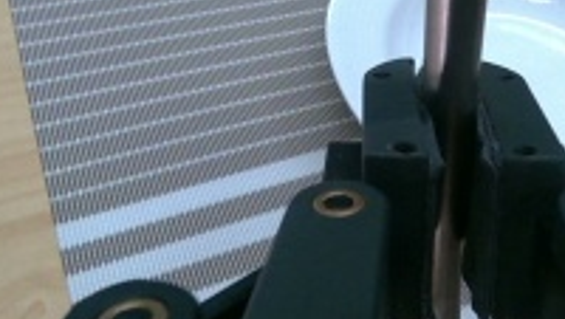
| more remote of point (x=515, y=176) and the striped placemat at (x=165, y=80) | striped placemat at (x=165, y=80) |
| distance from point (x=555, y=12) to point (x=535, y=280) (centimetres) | 29.4 |
